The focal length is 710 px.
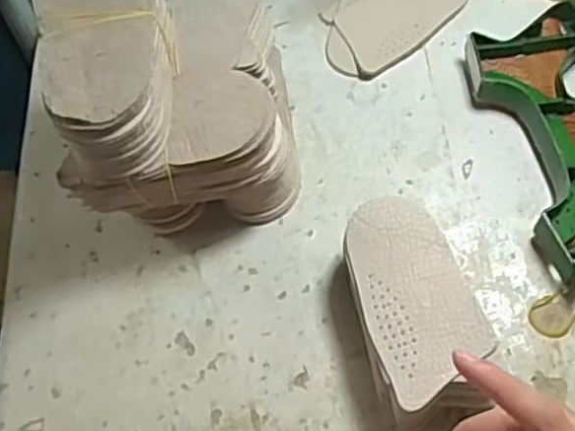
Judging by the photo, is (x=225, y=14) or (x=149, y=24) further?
(x=225, y=14)

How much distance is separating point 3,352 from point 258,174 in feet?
0.785

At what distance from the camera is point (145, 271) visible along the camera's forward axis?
58.5 centimetres

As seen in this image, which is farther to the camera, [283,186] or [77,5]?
[283,186]

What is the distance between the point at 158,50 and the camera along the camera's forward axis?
48.1cm

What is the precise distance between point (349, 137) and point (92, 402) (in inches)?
11.58

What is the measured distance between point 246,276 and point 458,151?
208mm

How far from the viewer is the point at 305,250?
0.575m

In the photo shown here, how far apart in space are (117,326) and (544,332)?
0.324 m

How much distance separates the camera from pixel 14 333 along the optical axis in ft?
1.870

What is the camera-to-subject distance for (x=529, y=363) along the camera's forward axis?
511 millimetres

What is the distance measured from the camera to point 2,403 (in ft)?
1.799

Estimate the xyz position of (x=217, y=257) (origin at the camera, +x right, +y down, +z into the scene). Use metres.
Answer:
(-0.055, 0.033, 0.581)

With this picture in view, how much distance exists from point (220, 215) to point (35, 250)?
5.99 inches

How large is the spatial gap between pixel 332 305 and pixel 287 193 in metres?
0.098

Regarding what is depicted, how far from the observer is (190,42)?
53.0cm

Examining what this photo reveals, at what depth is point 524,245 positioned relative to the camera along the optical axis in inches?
21.85

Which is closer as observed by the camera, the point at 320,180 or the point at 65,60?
the point at 65,60

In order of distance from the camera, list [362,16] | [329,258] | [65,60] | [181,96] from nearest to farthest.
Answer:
[65,60]
[181,96]
[329,258]
[362,16]

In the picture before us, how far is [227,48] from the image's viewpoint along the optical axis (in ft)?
1.719

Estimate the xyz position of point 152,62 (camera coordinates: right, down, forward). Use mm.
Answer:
(-86, -99, 464)

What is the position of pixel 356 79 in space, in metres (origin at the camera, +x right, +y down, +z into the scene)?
(0.064, -0.125, 0.644)

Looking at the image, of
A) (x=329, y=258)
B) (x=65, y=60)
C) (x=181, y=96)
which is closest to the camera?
(x=65, y=60)
